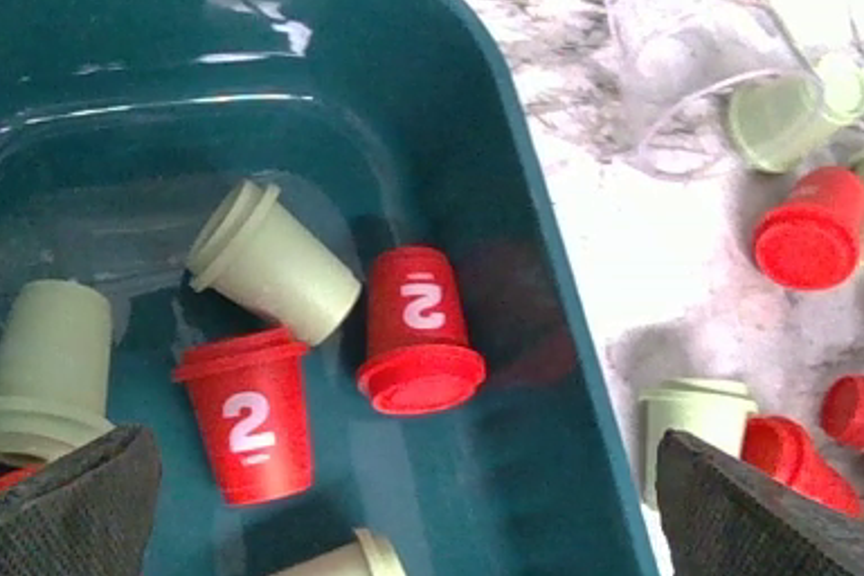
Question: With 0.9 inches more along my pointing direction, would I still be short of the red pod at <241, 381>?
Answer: Yes.

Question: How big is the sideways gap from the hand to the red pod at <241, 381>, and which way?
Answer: 3.7 centimeters left or so.

